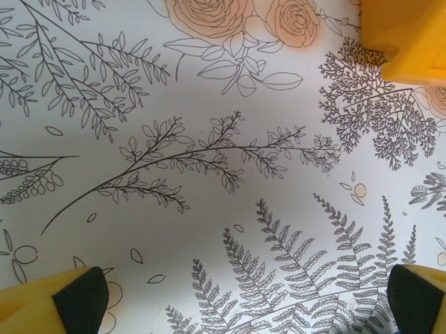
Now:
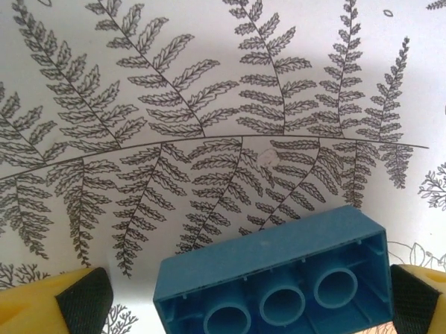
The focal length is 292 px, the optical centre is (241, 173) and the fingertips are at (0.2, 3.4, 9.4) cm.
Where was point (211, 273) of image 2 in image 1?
out of view
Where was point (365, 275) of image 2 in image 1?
out of view
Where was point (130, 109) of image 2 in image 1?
[280, 285]
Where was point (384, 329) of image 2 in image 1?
out of view
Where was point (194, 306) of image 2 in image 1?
out of view
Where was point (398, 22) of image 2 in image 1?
[409, 217]
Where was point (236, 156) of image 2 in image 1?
[335, 306]
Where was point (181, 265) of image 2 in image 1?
out of view
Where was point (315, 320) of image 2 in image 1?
out of view
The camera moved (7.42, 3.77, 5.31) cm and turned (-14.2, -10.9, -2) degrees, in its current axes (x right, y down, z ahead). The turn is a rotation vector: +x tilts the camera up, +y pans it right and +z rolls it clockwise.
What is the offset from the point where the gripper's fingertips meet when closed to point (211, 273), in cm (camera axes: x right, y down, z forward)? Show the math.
In image 1: out of view, so can't triangulate
Estimated depth ≈ 8.1 cm
Right of the camera = (x - centre x) · depth / focal length = (211 - 241) · 8.1 / 292 = -0.8 cm
Down from the camera = (y - centre y) · depth / focal length = (273 - 173) · 8.1 / 292 = 2.8 cm
From the fingertips = (right, down, depth) - fingertips = (-0.8, 2.8, 8.1) - (0.2, 3.4, 9.4) = (-1.0, -0.6, -1.3) cm
Is that point where the fingertips would close? maybe
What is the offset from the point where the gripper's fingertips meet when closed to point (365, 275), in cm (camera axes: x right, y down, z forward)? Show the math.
In image 1: out of view, so can't triangulate
Estimated depth ≈ 9.2 cm
Right of the camera = (x - centre x) · depth / focal length = (365 - 241) · 9.2 / 292 = 3.9 cm
Down from the camera = (y - centre y) · depth / focal length = (275 - 173) · 9.2 / 292 = 3.2 cm
From the fingertips = (right, down, depth) - fingertips = (3.9, 3.2, 9.2) - (0.2, 3.4, 9.4) = (3.7, -0.2, -0.2) cm
Is that point where the fingertips would close? maybe
